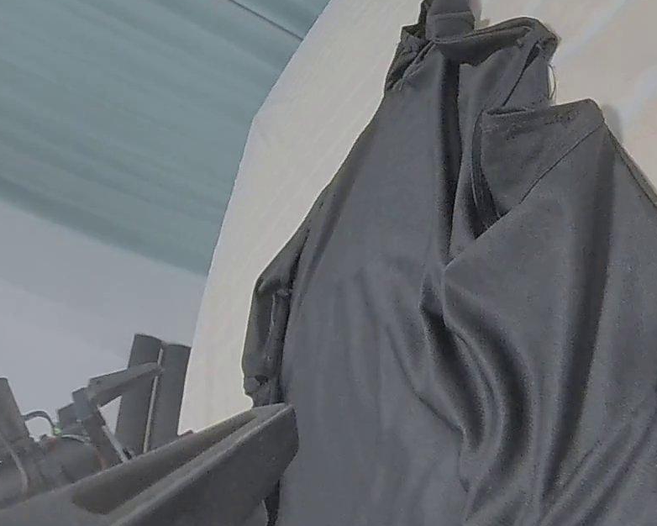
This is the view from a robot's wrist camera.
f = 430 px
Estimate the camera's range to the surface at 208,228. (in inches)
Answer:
99.0
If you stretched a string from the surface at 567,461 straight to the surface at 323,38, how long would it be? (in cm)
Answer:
106.5
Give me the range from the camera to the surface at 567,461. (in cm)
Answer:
15.7
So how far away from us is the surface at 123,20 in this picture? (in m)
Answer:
1.572
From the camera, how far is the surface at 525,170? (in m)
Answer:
0.212
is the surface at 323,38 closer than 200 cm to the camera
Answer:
yes
